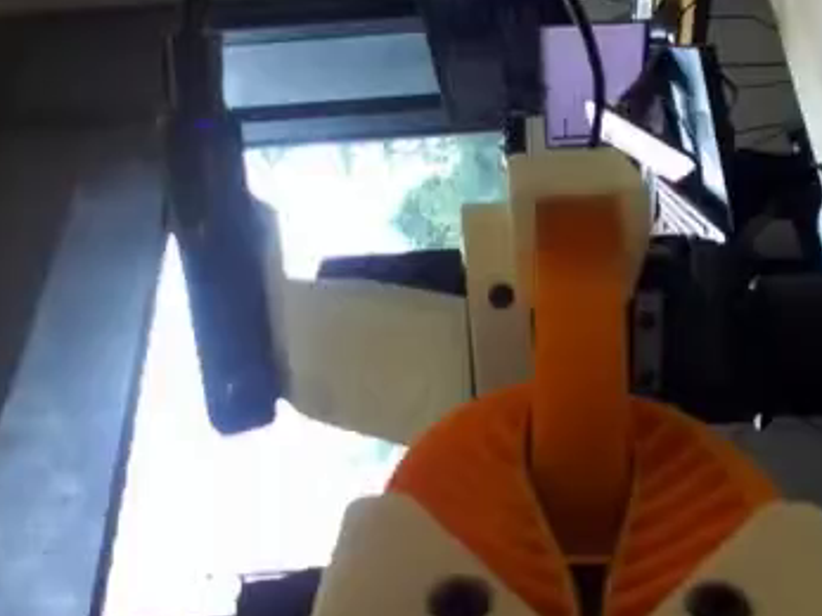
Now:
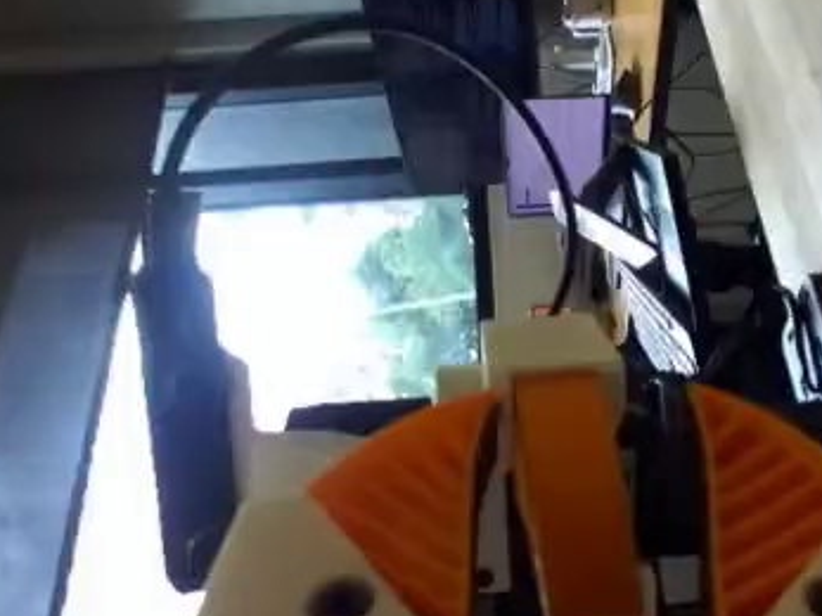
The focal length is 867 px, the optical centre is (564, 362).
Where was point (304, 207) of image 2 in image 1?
[342, 144]
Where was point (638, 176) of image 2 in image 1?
[676, 86]
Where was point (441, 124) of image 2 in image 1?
[478, 54]
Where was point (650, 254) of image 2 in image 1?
[687, 166]
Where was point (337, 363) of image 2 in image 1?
hidden
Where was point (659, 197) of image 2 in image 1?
[697, 101]
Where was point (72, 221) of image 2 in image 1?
[117, 158]
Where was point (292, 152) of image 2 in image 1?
[331, 89]
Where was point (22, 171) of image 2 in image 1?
[68, 109]
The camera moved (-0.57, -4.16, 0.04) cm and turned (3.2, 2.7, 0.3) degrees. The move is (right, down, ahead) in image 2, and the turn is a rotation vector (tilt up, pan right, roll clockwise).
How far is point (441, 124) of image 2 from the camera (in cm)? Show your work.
Same point in image 1: (478, 54)
Lens distortion: small
Corrected for the turn = (478, 54) rotated by (-3.2, -2.7, -0.3) degrees = (437, 106)
Parallax in y = 106 − 124 = -18 px
Pixels from centre = 106 − 362 = -256 px
Depth = (focal length × move down − pixels from centre × move ahead) ÷ parallax = (867 × (-4.16) − (-256) × 0.04) ÷ (-18) = (-3606.72 − (-10.24)) ÷ (-18) = -3596.48 ÷ (-18) = 199.8 cm
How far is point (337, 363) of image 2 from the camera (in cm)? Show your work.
Same point in image 1: hidden, so can't triangulate
Depth ≈ 275.6 cm
